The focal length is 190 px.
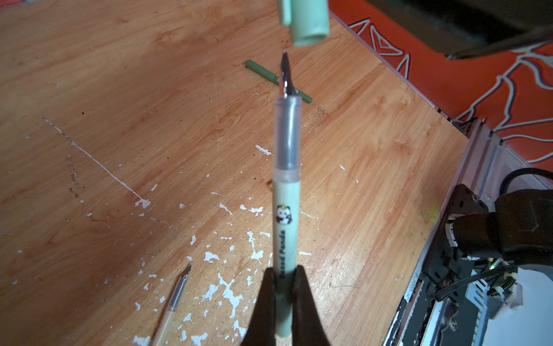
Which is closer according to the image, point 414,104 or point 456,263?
point 456,263

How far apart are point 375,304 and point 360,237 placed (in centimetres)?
8.4

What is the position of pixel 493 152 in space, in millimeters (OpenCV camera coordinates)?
(491, -29, 449)

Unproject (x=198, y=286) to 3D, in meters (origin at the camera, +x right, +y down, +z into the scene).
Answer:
(-0.100, 0.136, 0.235)

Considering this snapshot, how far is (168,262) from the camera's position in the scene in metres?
0.235

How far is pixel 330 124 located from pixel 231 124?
0.593 feet

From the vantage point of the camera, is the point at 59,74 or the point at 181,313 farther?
the point at 59,74

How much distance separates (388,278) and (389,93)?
0.347m

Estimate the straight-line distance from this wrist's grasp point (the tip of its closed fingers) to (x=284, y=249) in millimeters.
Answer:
23

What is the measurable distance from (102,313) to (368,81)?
1.801 ft

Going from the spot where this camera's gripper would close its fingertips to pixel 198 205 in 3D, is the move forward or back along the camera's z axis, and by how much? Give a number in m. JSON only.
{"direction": "forward", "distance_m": 0.171}

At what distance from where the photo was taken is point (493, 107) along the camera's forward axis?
45.6 centimetres

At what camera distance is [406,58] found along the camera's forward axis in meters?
0.510

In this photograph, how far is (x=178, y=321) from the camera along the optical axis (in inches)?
8.62

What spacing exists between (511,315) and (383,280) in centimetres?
23.1

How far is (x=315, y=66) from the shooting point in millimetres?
408

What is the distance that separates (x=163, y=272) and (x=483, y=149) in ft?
2.161

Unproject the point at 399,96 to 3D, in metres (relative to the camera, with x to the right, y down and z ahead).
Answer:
(0.267, -0.147, 0.438)

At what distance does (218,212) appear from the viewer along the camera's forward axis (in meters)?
0.268

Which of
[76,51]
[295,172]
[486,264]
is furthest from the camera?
[486,264]

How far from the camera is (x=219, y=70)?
0.348 meters

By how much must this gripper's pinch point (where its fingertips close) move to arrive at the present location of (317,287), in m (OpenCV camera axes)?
(0.050, 0.103, 0.171)

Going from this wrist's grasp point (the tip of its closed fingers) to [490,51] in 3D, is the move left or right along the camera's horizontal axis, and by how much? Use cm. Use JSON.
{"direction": "right", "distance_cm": 8.0}

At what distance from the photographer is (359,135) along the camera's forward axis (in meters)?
0.372

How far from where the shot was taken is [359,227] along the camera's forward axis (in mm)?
308

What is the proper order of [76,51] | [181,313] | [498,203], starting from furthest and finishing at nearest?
1. [76,51]
2. [498,203]
3. [181,313]

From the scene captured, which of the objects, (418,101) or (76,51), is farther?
(418,101)
